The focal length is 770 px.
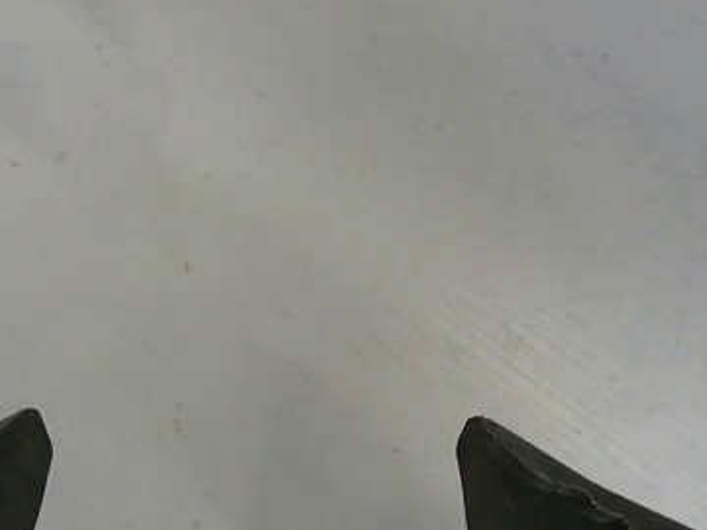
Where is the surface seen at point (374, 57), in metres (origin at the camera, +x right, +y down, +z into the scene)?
(0.007, -0.072, 0.282)

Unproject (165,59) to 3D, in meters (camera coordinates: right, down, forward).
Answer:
(-0.070, -0.076, 0.291)

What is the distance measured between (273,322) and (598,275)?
0.352 ft

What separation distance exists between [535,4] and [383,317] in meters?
0.12

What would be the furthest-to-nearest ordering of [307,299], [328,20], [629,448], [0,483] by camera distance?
[328,20]
[307,299]
[629,448]
[0,483]

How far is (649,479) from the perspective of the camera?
241 millimetres

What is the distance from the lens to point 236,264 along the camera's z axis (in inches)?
10.64

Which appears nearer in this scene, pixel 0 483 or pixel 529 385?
pixel 0 483

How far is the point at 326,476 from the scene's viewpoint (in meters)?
0.25

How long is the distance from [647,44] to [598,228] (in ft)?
0.21

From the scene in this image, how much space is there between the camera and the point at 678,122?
0.27 metres

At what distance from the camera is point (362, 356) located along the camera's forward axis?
0.26 meters

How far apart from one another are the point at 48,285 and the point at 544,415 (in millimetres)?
180

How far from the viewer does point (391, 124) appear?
27.6cm

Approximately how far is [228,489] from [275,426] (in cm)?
2.7

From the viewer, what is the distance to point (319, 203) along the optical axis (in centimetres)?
27.2

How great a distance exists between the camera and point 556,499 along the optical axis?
101 mm

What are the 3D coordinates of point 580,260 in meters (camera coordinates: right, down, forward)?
(0.073, -0.001, 0.258)

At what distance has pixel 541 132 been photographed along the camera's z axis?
0.886ft

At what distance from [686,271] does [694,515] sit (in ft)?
0.25

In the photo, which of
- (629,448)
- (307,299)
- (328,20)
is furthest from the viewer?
(328,20)

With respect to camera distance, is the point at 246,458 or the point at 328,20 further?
the point at 328,20
